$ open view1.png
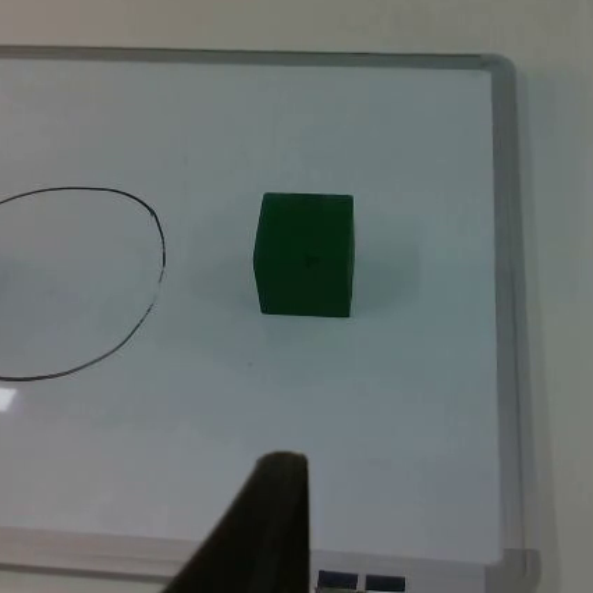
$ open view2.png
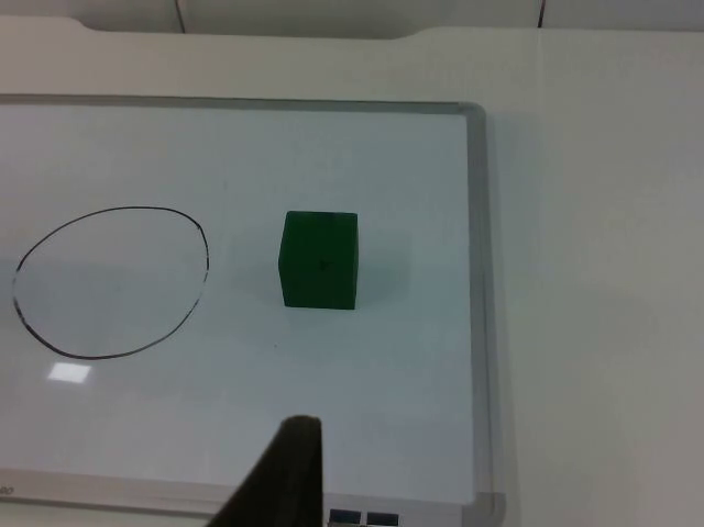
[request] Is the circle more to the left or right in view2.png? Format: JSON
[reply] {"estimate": "left"}
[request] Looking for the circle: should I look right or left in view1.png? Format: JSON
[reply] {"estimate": "left"}
